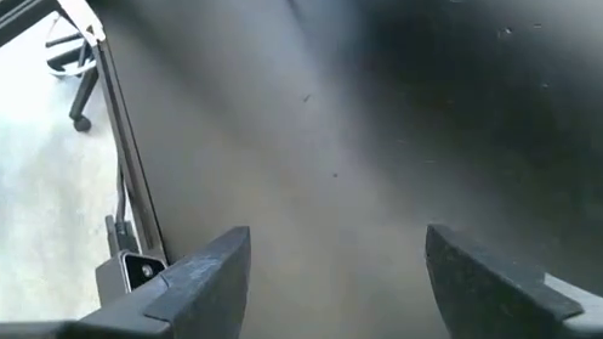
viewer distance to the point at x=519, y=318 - 7 centimetres.
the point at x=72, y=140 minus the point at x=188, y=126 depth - 125 centimetres.
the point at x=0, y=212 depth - 159 centimetres.
